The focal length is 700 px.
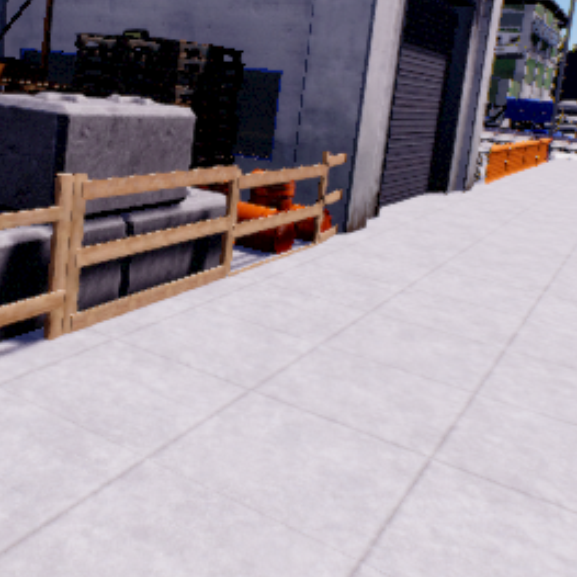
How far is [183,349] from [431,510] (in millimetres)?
2278

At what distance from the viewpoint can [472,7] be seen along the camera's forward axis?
631 inches

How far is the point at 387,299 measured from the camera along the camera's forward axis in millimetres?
7959

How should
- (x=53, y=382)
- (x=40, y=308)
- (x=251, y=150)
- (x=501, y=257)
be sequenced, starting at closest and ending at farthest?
(x=53, y=382) → (x=40, y=308) → (x=501, y=257) → (x=251, y=150)

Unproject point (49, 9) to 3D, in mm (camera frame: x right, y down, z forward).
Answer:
(-4512, -5278, 12118)

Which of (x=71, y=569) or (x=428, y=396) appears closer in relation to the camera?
(x=71, y=569)

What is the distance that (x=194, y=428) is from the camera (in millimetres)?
4544

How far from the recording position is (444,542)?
3940 mm

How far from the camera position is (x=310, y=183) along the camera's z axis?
11.0 meters

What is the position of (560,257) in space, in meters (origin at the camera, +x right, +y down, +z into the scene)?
(3.98, -0.59, 11.52)

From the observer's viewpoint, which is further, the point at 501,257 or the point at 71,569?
the point at 501,257

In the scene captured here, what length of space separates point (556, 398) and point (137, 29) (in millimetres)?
9280

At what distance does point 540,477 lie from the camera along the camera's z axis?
4.78m

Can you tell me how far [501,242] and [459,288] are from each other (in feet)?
11.9

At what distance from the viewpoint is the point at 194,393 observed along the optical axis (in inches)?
197

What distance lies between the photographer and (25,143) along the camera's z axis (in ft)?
17.8

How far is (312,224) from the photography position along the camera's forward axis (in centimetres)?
1012

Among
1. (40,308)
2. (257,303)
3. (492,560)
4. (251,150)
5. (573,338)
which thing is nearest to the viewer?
(492,560)

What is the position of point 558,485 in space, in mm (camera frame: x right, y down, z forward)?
(1512, 1084, 4714)

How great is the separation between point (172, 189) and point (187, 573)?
4245mm

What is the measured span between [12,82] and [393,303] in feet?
23.5

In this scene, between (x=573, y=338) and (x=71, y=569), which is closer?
(x=71, y=569)

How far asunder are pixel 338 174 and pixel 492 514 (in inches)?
282
